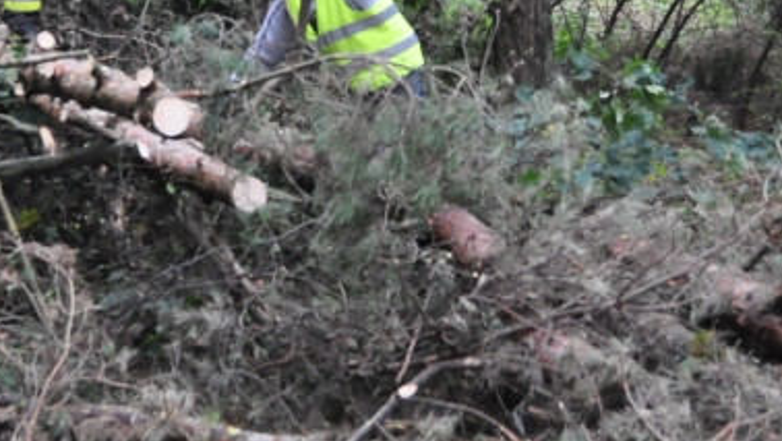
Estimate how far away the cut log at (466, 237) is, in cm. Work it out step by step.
Endpoints: (432, 213), (495, 261)
True span ≈ 31.1 cm
Span in pixels = sqrt((495 - 432)^2 + (261 - 213)^2) = 79 px
Focal length ≈ 1640 px
Distance from the camera = focal length * true span / span in pixels = 1640 * 31.1 / 79 = 645.6 cm
